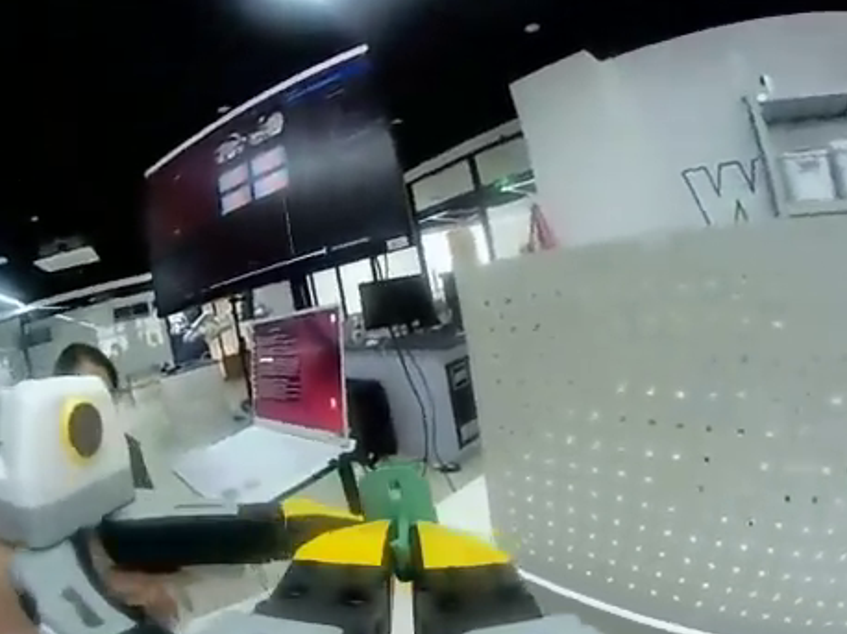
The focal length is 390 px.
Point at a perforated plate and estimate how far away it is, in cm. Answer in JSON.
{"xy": [725, 411], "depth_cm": 20.1}
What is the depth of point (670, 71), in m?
1.682
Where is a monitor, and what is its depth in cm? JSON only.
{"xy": [396, 302], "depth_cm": 303.1}
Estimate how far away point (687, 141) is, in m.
1.801
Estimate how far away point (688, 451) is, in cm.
22.8
